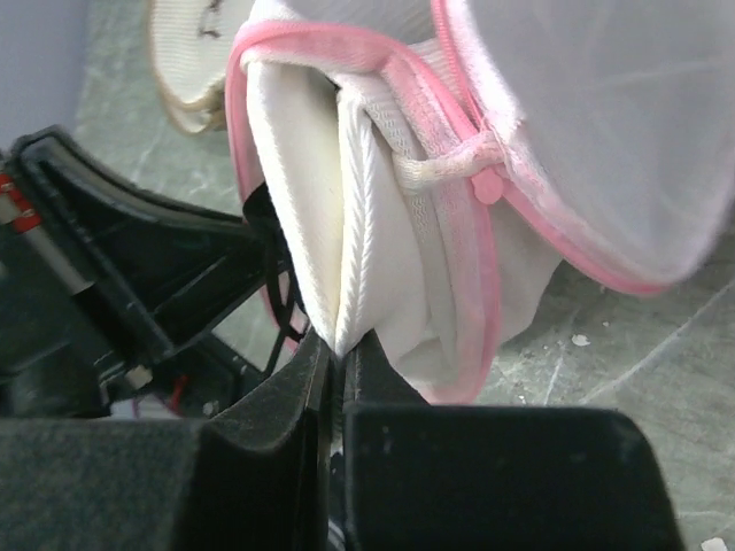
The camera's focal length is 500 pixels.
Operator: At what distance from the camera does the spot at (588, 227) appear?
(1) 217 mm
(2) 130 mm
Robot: (2)
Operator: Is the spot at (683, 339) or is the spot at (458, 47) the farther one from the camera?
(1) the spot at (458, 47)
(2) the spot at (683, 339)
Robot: (2)
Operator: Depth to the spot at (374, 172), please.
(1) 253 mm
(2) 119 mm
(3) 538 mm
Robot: (2)
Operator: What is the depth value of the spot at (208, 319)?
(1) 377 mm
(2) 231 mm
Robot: (2)
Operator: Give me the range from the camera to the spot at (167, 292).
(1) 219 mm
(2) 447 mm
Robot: (1)
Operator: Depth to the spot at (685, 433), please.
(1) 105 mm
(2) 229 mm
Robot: (2)
